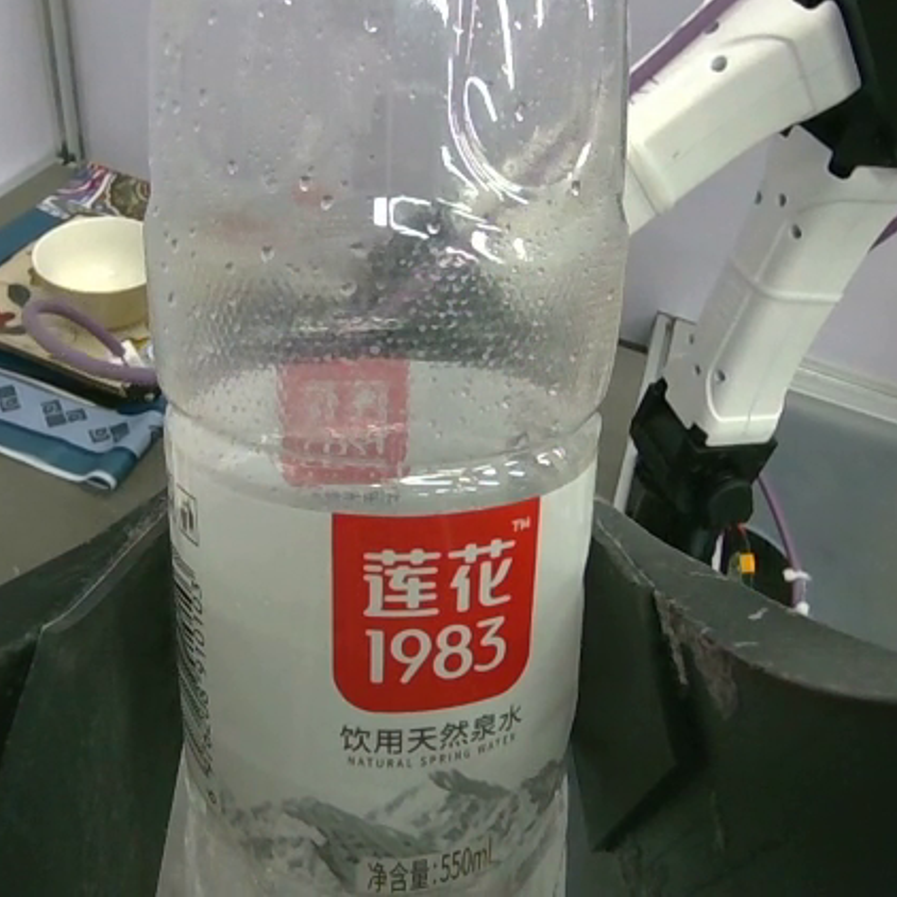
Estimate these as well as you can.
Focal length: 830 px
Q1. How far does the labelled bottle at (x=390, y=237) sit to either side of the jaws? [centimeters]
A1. 0.1 cm right

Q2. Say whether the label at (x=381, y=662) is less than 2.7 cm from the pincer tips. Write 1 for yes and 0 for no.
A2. 0

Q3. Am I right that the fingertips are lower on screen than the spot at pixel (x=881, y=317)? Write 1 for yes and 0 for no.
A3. 1

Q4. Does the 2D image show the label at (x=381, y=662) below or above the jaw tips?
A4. below

